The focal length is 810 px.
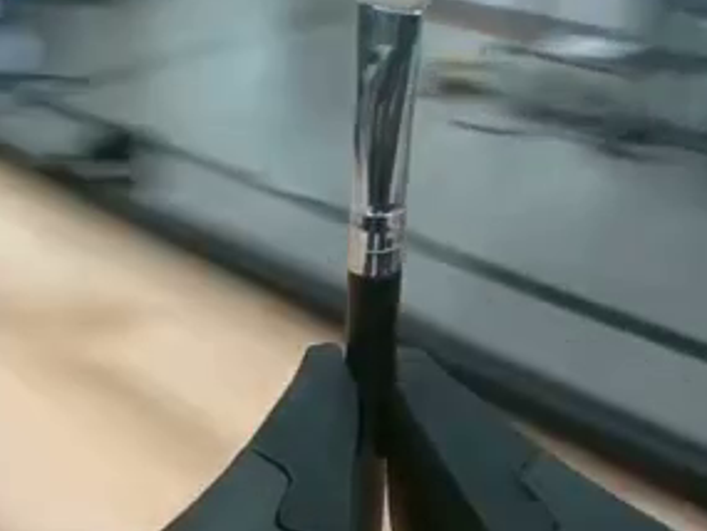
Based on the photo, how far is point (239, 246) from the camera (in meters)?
0.476

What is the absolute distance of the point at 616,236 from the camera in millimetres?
2275

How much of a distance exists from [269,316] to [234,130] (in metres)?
2.552

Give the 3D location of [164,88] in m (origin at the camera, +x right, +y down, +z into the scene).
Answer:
(-0.784, -0.736, 3.264)

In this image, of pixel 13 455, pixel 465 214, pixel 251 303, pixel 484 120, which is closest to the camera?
pixel 13 455

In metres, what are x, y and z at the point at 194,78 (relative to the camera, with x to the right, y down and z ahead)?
(-0.685, -0.805, 3.390)

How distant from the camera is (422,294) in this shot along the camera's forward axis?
6.622 feet

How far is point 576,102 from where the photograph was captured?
2.883 metres

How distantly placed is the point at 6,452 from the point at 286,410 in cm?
30.6

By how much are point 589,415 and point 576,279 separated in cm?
179.2

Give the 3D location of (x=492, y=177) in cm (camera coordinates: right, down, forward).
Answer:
(43.6, -28.2, 259.6)

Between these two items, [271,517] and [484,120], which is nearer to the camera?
[271,517]

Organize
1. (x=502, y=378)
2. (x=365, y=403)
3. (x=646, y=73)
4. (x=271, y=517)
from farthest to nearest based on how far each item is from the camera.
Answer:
(x=646, y=73) → (x=502, y=378) → (x=365, y=403) → (x=271, y=517)

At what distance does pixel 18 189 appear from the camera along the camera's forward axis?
0.570 meters

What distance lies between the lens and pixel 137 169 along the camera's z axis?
1.914ft

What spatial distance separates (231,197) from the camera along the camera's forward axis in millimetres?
2423

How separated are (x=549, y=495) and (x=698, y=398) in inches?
70.65

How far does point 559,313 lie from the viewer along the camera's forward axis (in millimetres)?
1966

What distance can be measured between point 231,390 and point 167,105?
2877 millimetres

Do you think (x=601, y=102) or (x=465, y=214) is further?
(x=601, y=102)

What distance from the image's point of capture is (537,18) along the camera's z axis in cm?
315.2

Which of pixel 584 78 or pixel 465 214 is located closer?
pixel 465 214

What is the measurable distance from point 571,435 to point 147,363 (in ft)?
0.671
